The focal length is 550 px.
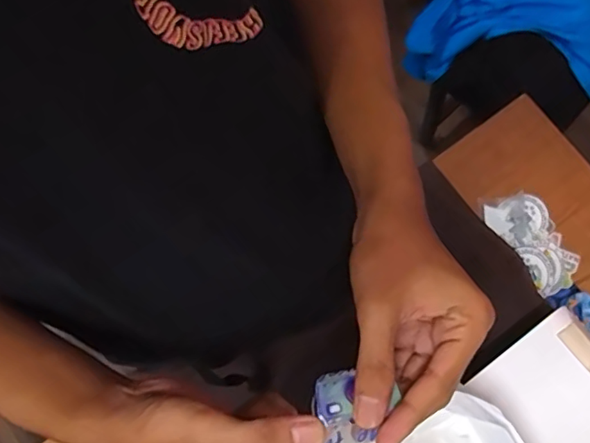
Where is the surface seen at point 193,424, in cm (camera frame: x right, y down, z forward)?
(-5.4, 11.0, 30.4)

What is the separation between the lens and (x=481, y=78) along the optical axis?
3.041 ft

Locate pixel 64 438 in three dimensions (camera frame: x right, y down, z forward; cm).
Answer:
(-13.5, 12.9, 34.4)

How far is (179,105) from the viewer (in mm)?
461

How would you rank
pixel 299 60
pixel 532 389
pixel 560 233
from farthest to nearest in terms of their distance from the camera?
pixel 560 233, pixel 532 389, pixel 299 60

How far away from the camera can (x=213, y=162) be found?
1.516 feet

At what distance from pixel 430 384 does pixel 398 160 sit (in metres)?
0.139

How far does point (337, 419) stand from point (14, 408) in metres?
0.202

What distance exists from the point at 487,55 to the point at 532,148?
287mm

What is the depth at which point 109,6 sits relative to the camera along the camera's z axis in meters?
0.444

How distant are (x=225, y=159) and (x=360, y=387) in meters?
0.233

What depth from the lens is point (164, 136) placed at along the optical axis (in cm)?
46.6

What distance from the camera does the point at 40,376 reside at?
37.0 cm

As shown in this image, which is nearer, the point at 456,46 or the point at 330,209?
the point at 330,209

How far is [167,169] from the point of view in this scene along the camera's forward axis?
1.532 ft

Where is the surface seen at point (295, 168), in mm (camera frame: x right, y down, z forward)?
(2, -42, 454)

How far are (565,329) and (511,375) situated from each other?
0.221 ft

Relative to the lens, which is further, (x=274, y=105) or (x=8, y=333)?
(x=274, y=105)

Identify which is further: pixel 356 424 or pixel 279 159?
pixel 279 159

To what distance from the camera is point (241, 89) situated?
17.70 inches

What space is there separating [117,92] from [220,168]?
0.097m

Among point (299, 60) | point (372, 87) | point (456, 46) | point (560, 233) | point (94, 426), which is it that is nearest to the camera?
point (94, 426)

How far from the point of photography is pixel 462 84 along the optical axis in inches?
37.68
